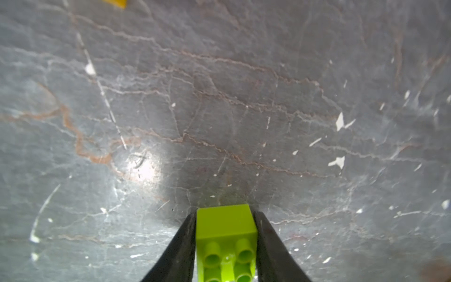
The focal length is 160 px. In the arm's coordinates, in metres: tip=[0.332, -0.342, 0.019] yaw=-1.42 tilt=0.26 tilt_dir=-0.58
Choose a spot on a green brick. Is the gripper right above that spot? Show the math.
Green brick: pixel (226, 229)
Spot straight below the gripper: (225, 224)
Offset right in the image ~ -0.002 m
Offset up in the image ~ 0.009 m (as if seen from straight overhead; perspective puts the point's pixel below the landing spot)
Image right, in the arm's axes = (cos(yaw), sin(yaw)) = (cos(-1.42), sin(-1.42)) = (0.150, -0.989)
Image up, in the arm's axes = (-sin(yaw), cos(yaw)) = (0.989, 0.150)
Move = offset right * image right + offset up * image up = -0.002 * (0.150, -0.989) + 0.009 * (0.989, 0.150) = (0.009, 0.003) m
New position = tip + move = (0.332, -0.342) + (0.009, 0.003) = (0.341, -0.339) m
Distance to move = sqrt(0.009**2 + 0.003**2) = 0.009 m
Lined up (within 0.02 m)? 0.009 < 0.02, so yes
